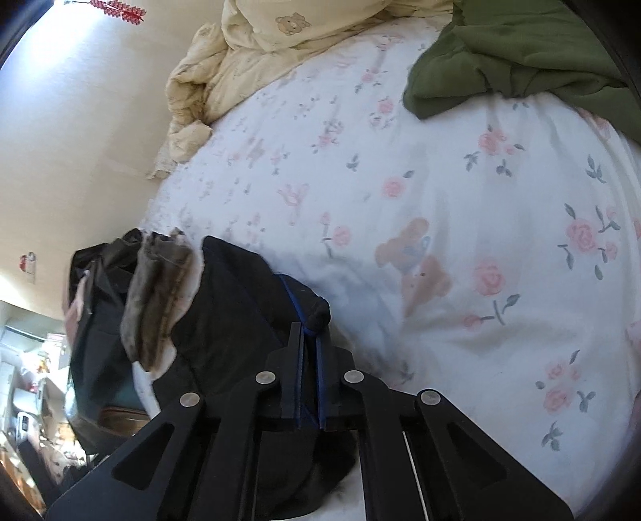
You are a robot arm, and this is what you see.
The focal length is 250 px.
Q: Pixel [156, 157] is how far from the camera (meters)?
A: 1.266
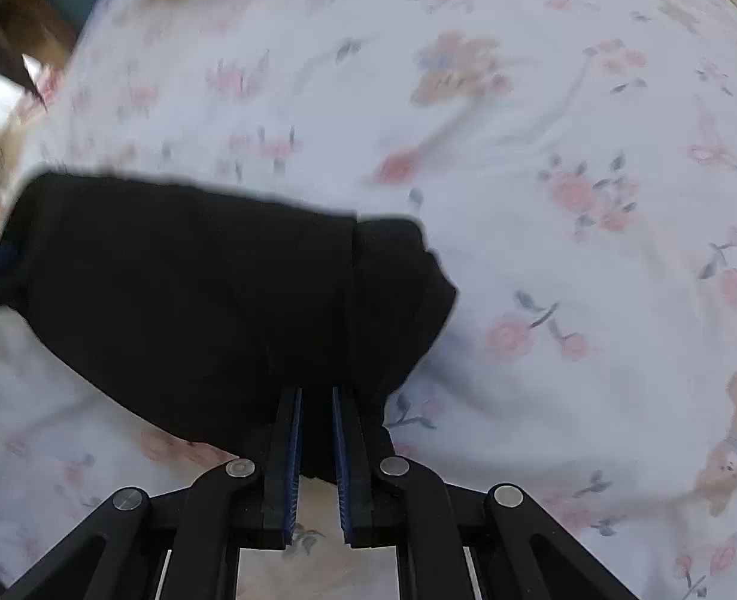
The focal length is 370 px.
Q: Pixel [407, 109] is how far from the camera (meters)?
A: 0.180
